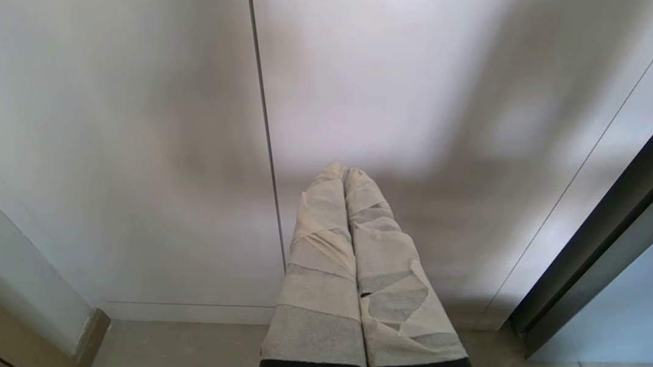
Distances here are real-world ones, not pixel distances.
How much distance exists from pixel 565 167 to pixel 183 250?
66.1 cm

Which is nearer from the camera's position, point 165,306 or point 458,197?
point 458,197

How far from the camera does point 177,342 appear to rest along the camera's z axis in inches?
37.81

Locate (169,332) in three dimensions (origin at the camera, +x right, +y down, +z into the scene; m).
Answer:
(-0.403, 0.383, 0.981)

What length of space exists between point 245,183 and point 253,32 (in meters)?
0.24

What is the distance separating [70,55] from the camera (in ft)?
1.46

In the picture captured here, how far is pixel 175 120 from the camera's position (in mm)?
519

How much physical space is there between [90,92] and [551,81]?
561mm

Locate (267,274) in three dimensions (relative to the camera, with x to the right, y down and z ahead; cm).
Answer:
(-12.5, 19.2, 82.6)

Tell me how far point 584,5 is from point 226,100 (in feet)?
1.33

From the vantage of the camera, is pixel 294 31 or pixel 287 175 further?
pixel 287 175

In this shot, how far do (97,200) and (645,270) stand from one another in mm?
899

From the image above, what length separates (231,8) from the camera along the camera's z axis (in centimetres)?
41.7

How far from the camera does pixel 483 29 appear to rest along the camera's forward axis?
1.451ft

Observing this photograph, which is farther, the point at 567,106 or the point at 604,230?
the point at 604,230

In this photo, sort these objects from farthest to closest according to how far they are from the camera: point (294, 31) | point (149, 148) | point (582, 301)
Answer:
point (582, 301), point (149, 148), point (294, 31)

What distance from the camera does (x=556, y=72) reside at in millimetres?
483

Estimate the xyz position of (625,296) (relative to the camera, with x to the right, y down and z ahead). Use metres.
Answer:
(0.531, 0.203, 0.716)

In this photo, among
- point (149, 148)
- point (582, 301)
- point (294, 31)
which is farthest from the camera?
point (582, 301)

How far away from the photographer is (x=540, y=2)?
42.3 centimetres

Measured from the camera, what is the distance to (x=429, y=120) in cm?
52.9

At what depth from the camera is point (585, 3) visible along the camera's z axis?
1.397 ft

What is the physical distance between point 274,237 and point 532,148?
44.1 centimetres
